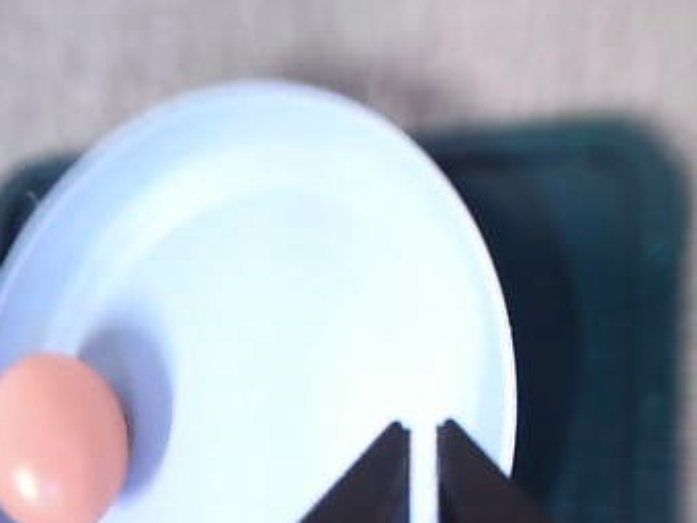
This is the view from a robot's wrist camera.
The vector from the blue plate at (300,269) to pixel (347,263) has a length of 18 millimeters.
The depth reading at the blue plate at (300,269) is 296 millimeters.
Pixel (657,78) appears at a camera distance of 263 millimeters.
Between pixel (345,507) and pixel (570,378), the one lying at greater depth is pixel (570,378).
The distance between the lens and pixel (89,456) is 295 millimeters.
